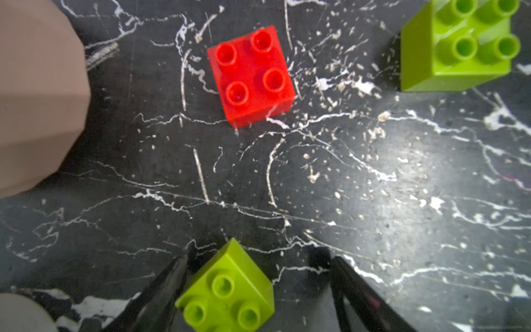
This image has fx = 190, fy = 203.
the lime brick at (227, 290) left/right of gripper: left
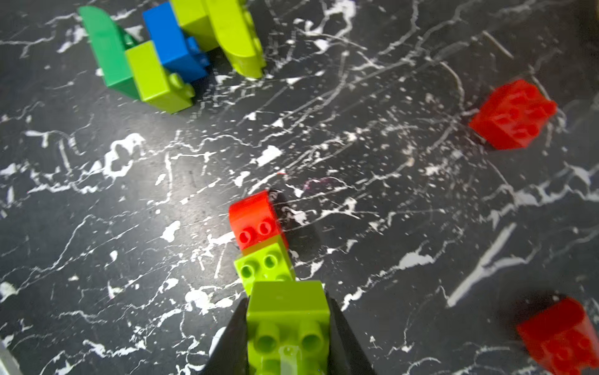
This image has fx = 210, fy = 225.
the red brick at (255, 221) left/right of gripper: left
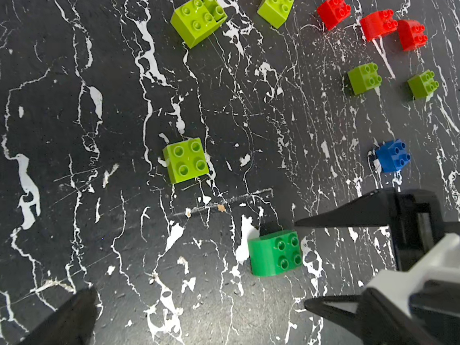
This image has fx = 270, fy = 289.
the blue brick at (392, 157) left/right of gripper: right
